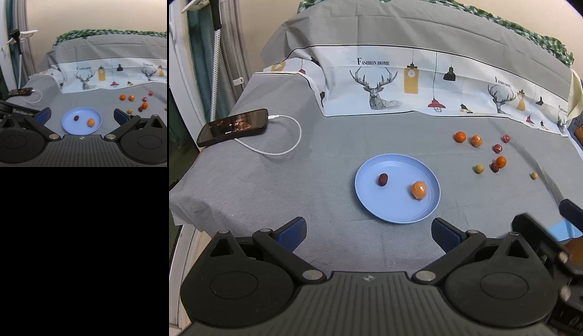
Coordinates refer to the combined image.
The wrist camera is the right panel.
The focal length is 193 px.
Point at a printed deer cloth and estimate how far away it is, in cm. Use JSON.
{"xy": [402, 85], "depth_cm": 71.2}
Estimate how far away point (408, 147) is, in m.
0.555
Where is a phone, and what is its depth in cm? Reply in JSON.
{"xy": [234, 127], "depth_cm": 30.0}
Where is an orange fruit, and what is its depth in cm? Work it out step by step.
Pixel: (419, 190)
Edge pixels: (418, 180), (418, 200)
Size in the image = 200 - 180 = 20 px
Actual size: about 4.3 cm
Depth = focal length * actual size / size in the image = 193 * 4.3 / 20 = 41.5 cm
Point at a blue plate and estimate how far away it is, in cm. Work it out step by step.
Pixel: (376, 165)
Edge pixels: (355, 189), (440, 189)
Size in the image = 440 - 355 = 85 px
Actual size: about 19.7 cm
Depth = focal length * actual size / size in the image = 193 * 19.7 / 85 = 44.7 cm
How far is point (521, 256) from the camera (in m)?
0.066
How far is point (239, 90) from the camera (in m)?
0.676
